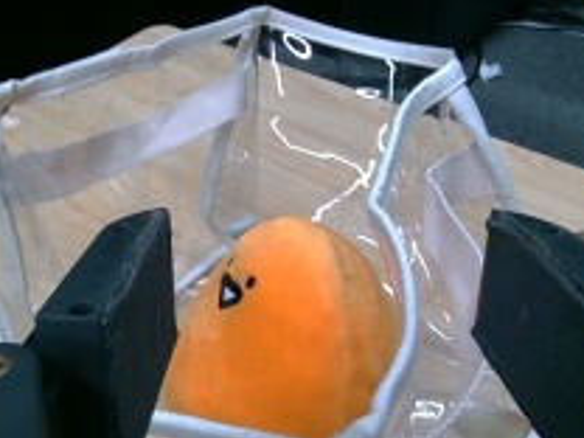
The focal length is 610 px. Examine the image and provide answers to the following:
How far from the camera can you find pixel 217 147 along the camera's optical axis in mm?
389

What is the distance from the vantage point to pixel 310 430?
236 millimetres

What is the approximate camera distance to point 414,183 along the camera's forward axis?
0.841ft

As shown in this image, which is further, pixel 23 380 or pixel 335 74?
pixel 335 74

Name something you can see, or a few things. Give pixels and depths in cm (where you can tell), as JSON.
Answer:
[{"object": "clear bag", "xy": [105, 138]}, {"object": "orange plush toy", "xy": [301, 327], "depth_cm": 24.1}]

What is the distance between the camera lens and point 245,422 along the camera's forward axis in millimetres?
239

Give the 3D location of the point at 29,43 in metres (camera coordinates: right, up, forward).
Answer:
(-0.471, 0.315, 1.088)

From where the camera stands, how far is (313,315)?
242 millimetres

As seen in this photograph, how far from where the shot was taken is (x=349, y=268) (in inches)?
10.34

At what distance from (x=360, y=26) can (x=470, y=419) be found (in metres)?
1.404

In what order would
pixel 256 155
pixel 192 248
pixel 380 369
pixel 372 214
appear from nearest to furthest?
1. pixel 372 214
2. pixel 380 369
3. pixel 256 155
4. pixel 192 248

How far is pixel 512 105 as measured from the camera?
158.3 cm

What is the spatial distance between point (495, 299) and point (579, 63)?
181.7cm

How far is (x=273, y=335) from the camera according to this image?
0.796 feet

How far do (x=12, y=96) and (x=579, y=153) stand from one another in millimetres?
1424

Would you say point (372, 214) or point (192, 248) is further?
point (192, 248)

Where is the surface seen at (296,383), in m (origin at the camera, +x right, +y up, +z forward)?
(0.002, -0.064, 0.236)

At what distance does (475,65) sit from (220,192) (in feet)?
4.833
